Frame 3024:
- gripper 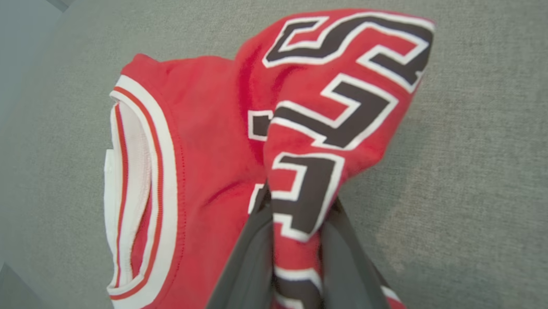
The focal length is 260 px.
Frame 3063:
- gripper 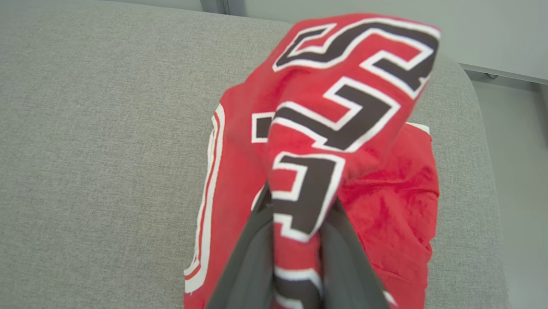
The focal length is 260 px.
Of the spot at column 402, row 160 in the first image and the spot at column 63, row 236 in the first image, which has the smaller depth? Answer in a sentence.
The spot at column 402, row 160 in the first image is nearer the lens.
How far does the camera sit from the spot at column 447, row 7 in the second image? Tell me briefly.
46.6 cm.
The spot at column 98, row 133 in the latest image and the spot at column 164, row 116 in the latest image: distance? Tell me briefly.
Estimated: 6.3 cm.
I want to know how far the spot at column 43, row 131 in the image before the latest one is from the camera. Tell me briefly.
About 29.4 cm.
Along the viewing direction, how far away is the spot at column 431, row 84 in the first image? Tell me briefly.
Maybe 13.5 cm.
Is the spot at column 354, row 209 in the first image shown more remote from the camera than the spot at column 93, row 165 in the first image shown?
No
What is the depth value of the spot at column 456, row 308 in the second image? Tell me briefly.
Somewhere near 21.2 cm.
